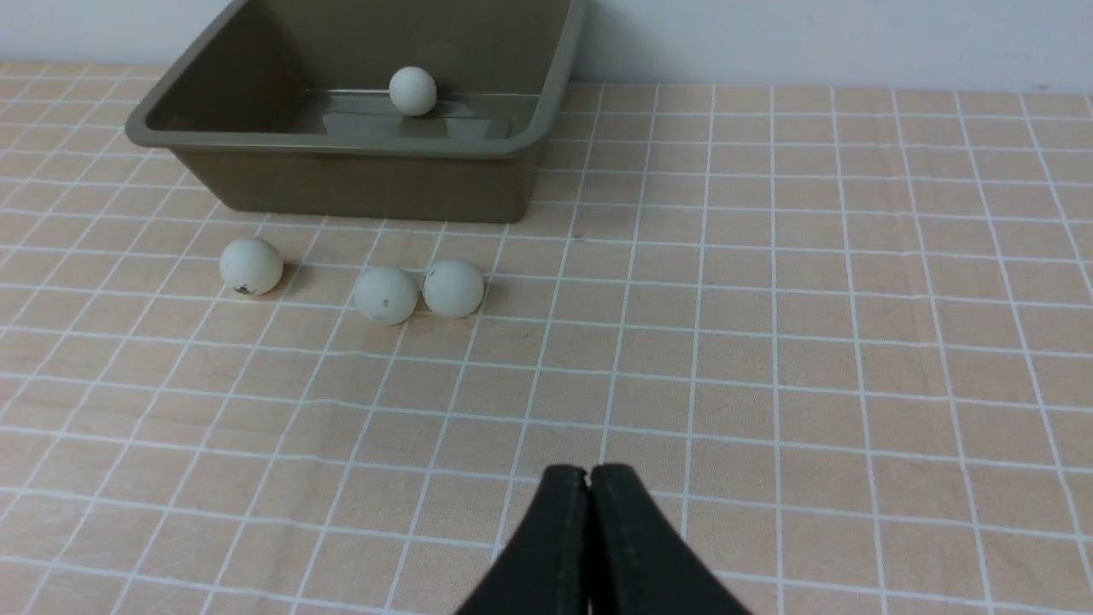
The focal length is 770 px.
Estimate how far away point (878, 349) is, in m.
0.462
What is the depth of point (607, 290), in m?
0.520
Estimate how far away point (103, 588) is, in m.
0.415
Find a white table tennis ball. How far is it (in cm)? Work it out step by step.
Pixel: (252, 266)
Edge pixels: (251, 237), (251, 295)
Span in the image = 295 - 237 = 58 px
Physical span: about 3.9 cm
Depth = focal length * physical span / span in the image = 770 * 3.9 / 58 = 51.8 cm
